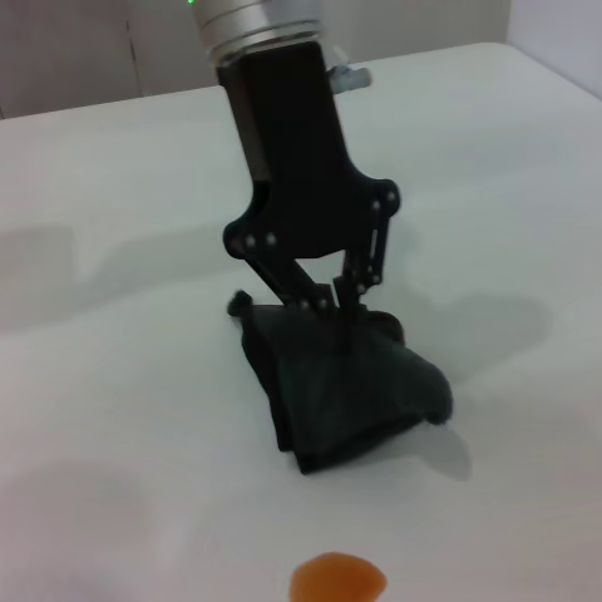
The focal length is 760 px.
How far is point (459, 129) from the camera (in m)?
0.678
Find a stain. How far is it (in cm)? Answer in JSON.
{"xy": [332, 577], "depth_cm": 33.0}
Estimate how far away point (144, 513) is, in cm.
35.7
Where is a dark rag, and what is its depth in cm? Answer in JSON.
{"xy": [344, 383], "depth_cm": 38.4}
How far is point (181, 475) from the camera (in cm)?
37.4
